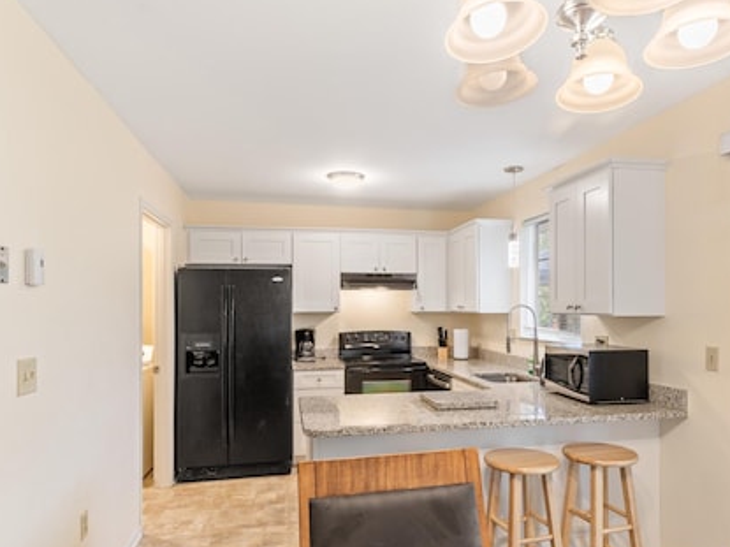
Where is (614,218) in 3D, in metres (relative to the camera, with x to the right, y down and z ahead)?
(1.29, -0.28, 2.49)

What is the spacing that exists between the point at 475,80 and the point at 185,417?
11.4 feet

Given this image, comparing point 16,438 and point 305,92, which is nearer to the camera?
point 16,438

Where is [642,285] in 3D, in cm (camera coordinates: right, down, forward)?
(144, 7, 249)

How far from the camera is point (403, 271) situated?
4.87 m

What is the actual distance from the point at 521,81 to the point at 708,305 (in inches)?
65.9

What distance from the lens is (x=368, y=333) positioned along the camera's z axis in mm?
4937

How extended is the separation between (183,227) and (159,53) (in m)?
2.59

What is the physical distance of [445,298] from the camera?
16.2ft

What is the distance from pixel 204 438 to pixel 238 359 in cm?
66

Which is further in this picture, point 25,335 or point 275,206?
point 275,206

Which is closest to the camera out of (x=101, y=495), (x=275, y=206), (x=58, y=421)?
(x=58, y=421)

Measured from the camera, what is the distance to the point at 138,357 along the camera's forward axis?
9.98 feet

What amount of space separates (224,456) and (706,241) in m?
3.55

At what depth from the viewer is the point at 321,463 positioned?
46.4 inches

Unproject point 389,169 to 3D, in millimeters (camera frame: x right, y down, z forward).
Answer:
(191, -769, 3721)

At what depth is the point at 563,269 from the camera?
2924mm

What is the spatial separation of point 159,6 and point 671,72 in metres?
2.10

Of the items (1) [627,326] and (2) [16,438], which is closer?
(2) [16,438]

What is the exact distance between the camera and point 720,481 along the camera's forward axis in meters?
2.13

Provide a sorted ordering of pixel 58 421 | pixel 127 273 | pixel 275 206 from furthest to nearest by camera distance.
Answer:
pixel 275 206 → pixel 127 273 → pixel 58 421

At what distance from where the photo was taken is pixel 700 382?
226cm

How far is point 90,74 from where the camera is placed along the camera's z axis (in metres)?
2.27
